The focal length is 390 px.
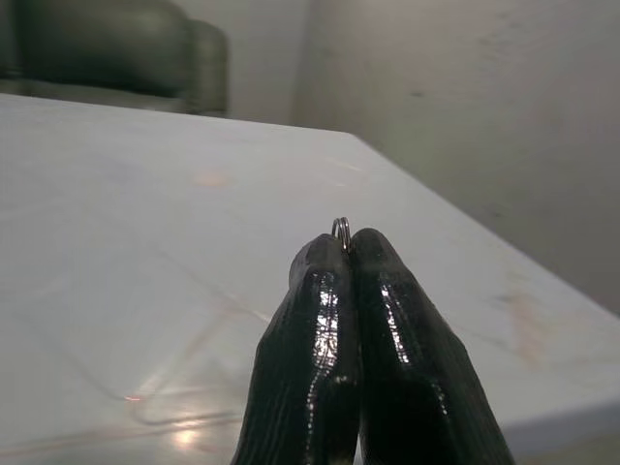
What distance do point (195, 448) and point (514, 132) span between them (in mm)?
880

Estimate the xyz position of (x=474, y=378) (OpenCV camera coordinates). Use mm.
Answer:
(26, 23, 61)

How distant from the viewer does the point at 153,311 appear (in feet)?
0.908

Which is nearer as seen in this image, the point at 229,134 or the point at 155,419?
the point at 155,419

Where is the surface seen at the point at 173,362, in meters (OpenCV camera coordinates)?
(-0.083, 0.081, 0.239)

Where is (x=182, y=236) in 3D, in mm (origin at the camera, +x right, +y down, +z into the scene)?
(-123, 6, 378)

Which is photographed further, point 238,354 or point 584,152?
point 584,152

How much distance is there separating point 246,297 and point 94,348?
0.110 metres

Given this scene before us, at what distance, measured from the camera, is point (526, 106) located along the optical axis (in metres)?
0.826

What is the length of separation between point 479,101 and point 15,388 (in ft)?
3.194

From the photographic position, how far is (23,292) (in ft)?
0.881

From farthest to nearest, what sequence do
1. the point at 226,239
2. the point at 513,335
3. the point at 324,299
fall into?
the point at 226,239
the point at 513,335
the point at 324,299

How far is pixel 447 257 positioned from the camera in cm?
44.7

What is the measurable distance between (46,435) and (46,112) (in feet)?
3.001

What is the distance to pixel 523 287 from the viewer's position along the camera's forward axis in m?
0.417

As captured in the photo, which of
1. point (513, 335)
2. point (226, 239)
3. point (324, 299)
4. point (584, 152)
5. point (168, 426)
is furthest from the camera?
point (584, 152)

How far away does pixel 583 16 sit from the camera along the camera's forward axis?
30.62 inches

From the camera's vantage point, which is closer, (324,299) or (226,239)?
(324,299)

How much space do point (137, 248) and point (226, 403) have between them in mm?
182

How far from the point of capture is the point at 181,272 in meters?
0.325

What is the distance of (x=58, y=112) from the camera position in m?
0.890

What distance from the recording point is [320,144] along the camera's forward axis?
0.861 meters

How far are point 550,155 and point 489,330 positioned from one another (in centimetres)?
62.9
